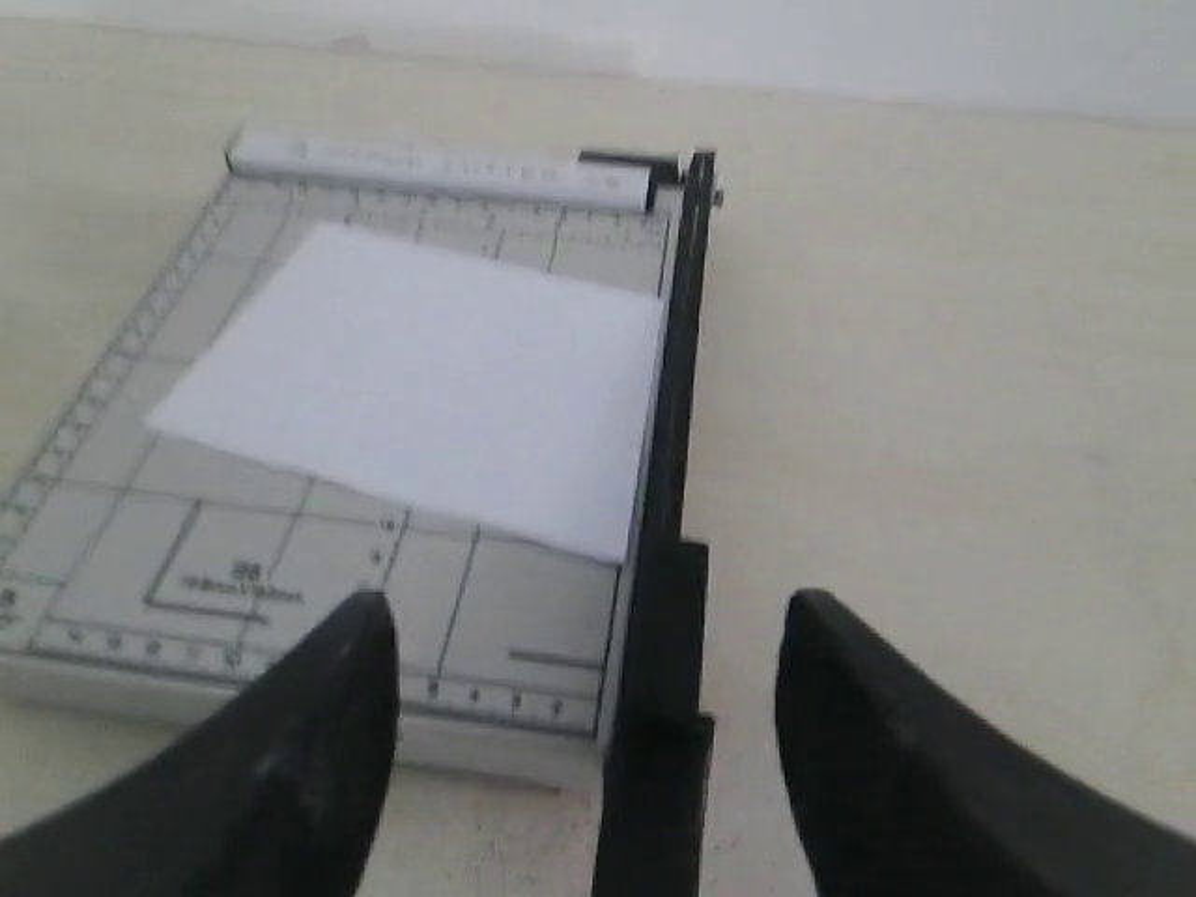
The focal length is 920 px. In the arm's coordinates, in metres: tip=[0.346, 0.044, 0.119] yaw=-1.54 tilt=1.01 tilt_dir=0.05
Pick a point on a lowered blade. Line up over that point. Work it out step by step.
Lowered blade: pixel (673, 374)
Spot straight below the gripper: (587, 872)
Offset right in the image: about 0.024 m
Offset up in the image: about 0.130 m
Image right, in the arm's axes = (cos(yaw), sin(yaw)) = (cos(-1.54), sin(-1.54)) = (0.031, -1.000)
Image up, in the arm's axes = (-sin(yaw), cos(yaw)) = (1.000, 0.031)
Move = offset right * image right + offset up * image up = 0.024 * (0.031, -1.000) + 0.130 * (1.000, 0.031) = (0.131, -0.020) m
Target = tip + move = (0.346, 0.044) + (0.131, -0.020) = (0.477, 0.024) m
Length of the move = sqrt(0.131^2 + (-0.020)^2) = 0.133 m
Already lined up (within 0.02 m)? 0.133 >= 0.02, so no
